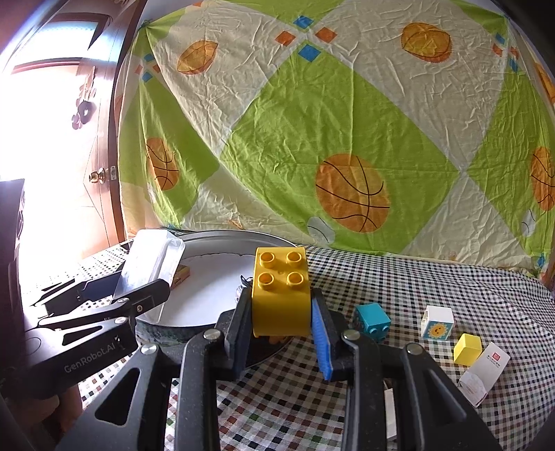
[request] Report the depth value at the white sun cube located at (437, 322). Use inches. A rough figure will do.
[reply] 7
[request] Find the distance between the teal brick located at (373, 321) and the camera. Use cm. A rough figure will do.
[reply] 21
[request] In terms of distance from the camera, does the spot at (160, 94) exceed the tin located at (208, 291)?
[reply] yes
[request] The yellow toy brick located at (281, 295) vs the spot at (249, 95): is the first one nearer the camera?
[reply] yes
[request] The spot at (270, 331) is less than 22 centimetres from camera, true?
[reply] yes
